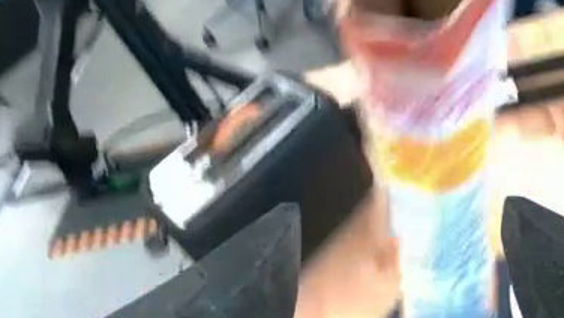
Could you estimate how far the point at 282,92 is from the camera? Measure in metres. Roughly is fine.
Judging by eye, the point at 282,92 is 0.6 metres from the camera.
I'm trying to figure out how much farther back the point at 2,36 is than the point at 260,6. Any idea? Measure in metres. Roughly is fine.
Measured from the camera, the point at 2,36 sits behind the point at 260,6 by 0.7 metres.
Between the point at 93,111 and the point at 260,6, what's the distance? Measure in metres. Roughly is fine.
The segment joining the point at 93,111 and the point at 260,6 has a length of 1.1 metres.
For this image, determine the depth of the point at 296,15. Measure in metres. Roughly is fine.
The range from the camera to the point at 296,15 is 2.8 metres.
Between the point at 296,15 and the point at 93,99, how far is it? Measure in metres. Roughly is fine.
The estimated distance from the point at 296,15 to the point at 93,99 is 1.3 metres.
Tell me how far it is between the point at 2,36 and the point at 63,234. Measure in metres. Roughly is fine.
A string stretched from the point at 2,36 to the point at 63,234 would measure 1.9 metres.
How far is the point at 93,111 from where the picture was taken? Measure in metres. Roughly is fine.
From the viewpoint of this photo, the point at 93,111 is 2.9 metres away.
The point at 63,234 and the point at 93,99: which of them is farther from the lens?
Out of the point at 63,234 and the point at 93,99, the one further from the camera is the point at 93,99.
